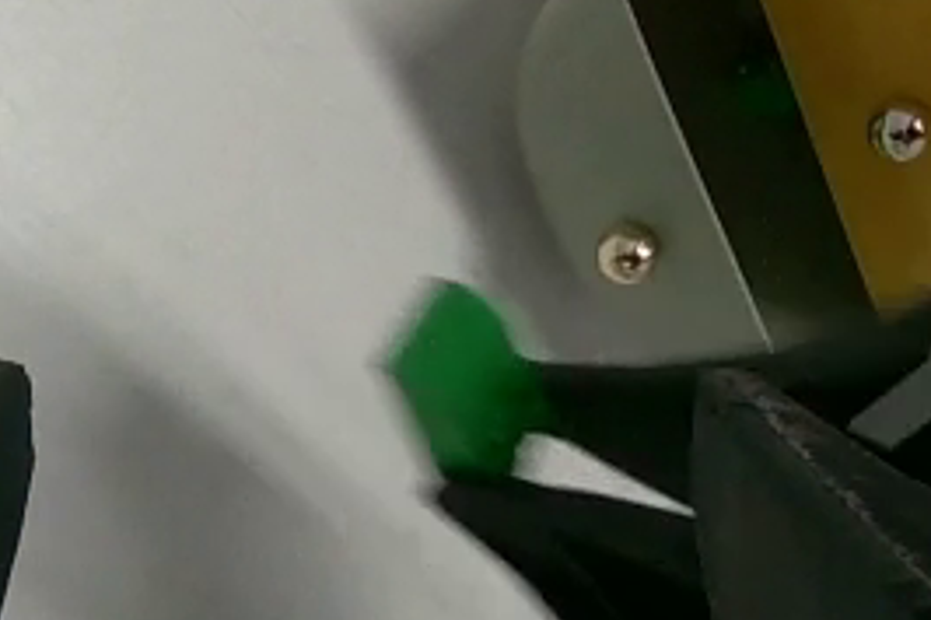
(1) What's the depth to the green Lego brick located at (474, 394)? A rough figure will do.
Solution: 334 millimetres.
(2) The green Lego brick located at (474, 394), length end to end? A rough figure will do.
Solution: 48 millimetres.
